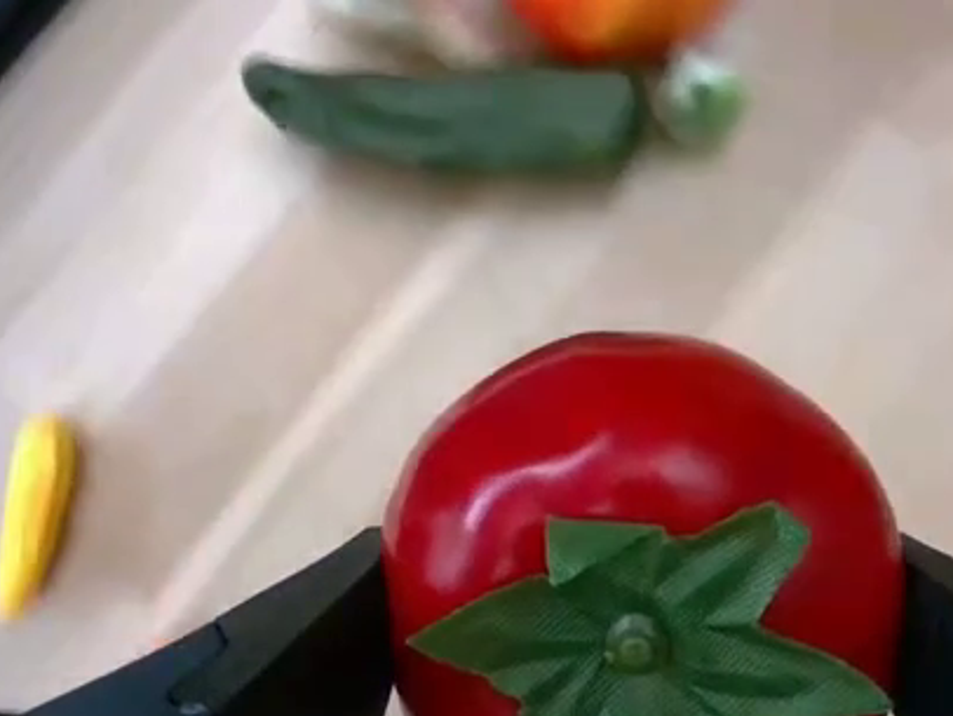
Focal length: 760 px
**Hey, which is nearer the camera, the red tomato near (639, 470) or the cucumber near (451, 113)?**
red tomato

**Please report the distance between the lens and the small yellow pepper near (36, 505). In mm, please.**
235

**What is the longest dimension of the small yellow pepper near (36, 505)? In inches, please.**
2.7

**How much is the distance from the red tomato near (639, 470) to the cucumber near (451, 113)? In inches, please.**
7.2

